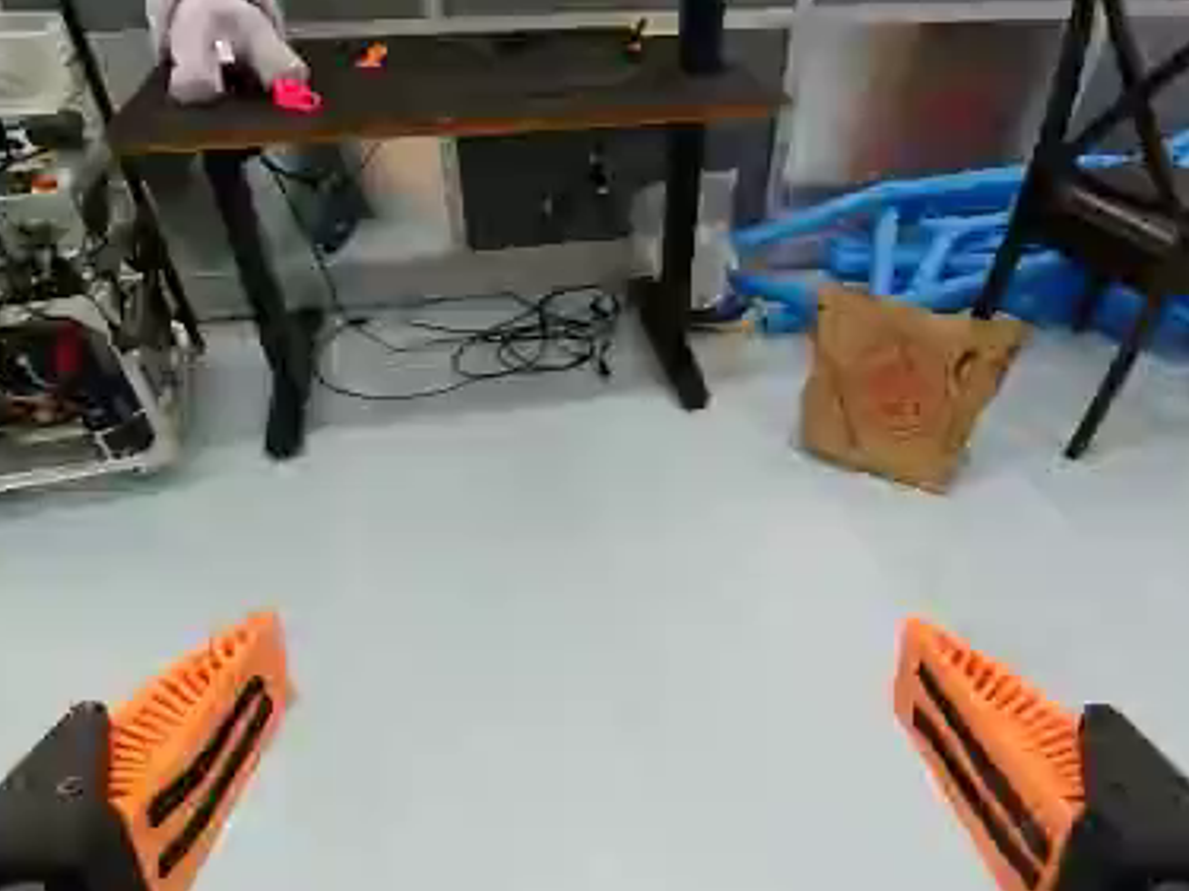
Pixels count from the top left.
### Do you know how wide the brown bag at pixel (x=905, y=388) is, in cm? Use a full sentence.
Measured across, the brown bag at pixel (x=905, y=388) comes to 32.2 cm.

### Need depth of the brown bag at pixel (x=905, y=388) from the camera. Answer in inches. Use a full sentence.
The camera is separated from the brown bag at pixel (x=905, y=388) by 56.8 in.

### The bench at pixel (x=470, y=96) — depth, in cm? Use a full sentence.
The z-distance from the camera to the bench at pixel (x=470, y=96) is 125.9 cm.

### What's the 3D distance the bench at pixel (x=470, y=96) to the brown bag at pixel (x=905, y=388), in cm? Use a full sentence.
The Euclidean distance from the bench at pixel (x=470, y=96) to the brown bag at pixel (x=905, y=388) measures 93.5 cm.

